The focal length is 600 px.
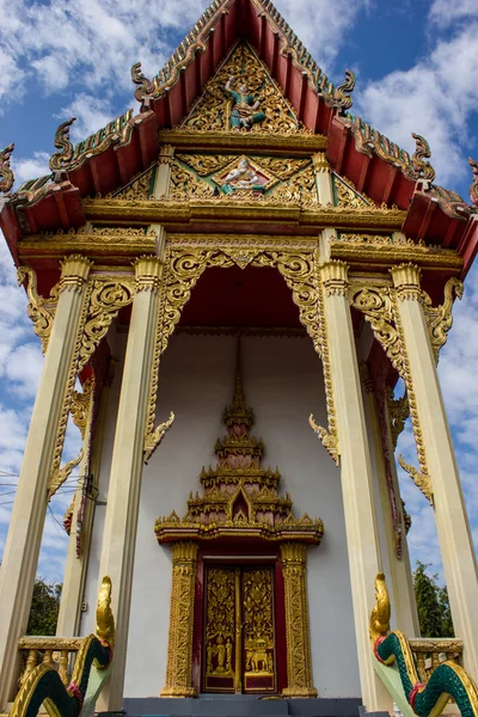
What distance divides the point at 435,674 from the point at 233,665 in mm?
4074

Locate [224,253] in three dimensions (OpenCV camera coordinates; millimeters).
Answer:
(-162, -1137, 6492)

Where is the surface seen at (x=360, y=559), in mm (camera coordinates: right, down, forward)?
(962, 1596, 4734)

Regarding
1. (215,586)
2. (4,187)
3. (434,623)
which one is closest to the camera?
(4,187)

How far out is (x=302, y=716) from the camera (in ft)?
19.9

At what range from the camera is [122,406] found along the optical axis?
5.37 m

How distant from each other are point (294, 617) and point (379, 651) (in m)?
2.68

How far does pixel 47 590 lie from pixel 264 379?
750 inches

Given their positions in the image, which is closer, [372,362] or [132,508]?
[132,508]

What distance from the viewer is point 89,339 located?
19.2 ft

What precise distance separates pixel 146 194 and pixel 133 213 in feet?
1.74

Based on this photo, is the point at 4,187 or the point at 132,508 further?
the point at 4,187

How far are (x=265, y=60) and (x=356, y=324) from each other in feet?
12.9

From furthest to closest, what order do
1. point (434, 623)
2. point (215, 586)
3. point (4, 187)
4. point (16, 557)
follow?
point (434, 623), point (215, 586), point (4, 187), point (16, 557)

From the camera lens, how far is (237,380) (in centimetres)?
827

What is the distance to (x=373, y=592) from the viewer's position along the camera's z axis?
181 inches

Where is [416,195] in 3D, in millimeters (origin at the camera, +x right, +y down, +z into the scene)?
(1856, -1706, 6246)

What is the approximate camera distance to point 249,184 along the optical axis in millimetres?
7074

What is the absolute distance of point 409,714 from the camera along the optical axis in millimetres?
3713

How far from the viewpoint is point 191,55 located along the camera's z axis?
24.2 ft

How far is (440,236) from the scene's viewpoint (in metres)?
6.52

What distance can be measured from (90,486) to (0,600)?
280 cm
